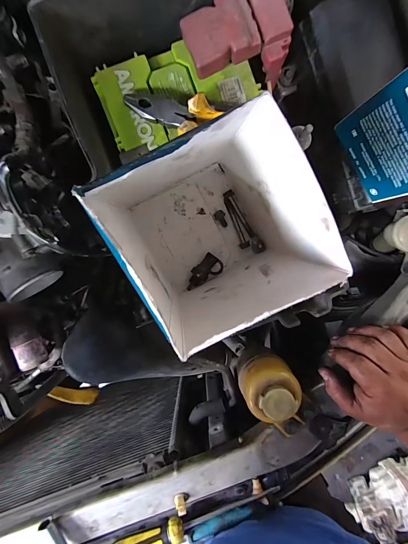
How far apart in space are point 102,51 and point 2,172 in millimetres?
160

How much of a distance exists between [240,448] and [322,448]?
12.1 centimetres

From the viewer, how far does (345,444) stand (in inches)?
16.66

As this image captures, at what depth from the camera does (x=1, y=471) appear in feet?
1.91

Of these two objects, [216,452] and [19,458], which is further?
[19,458]

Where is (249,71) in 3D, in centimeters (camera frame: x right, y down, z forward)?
(4.8, -21.1, 29.8)

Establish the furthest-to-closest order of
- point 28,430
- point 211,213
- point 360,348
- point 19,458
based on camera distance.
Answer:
point 28,430 > point 19,458 > point 360,348 > point 211,213

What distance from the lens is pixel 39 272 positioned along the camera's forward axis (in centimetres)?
32.8

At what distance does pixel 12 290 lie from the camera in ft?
1.07

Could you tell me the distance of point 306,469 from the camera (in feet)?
1.36

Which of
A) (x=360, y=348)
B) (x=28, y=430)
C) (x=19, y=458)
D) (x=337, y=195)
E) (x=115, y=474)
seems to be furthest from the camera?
(x=28, y=430)

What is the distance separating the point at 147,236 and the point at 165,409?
1.367 feet

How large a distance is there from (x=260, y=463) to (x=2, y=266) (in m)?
0.41

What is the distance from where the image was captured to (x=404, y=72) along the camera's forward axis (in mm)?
212

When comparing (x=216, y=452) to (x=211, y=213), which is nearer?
(x=211, y=213)

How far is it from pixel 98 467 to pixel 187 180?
480 mm

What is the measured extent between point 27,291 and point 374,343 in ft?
1.40

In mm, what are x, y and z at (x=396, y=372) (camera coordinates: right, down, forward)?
(218, 114, 321)

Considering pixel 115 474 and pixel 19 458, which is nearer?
pixel 115 474

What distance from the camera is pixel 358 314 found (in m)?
0.39

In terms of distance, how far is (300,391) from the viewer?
1.182 feet

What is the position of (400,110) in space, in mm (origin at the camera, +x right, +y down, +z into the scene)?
(158, -130, 228)

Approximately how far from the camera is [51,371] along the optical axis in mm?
459
